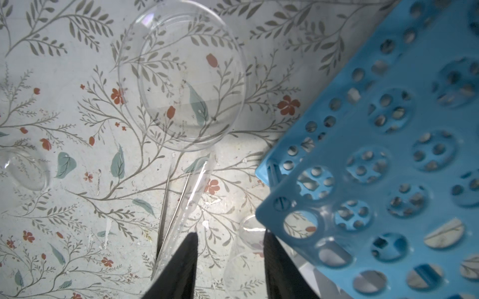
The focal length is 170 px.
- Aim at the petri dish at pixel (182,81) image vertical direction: up
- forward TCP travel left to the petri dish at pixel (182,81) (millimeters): 76
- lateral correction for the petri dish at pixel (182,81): left
